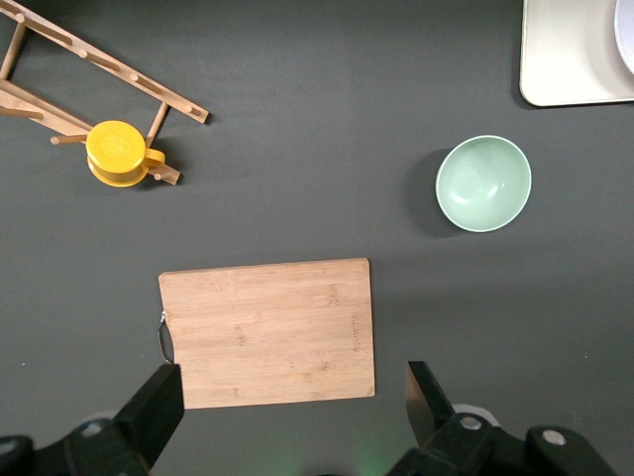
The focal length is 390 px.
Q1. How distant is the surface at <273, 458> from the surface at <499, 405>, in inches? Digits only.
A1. 16.1

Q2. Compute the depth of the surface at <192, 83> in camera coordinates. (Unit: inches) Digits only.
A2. 21.8

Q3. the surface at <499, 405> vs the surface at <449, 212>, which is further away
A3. surface at <499, 405>

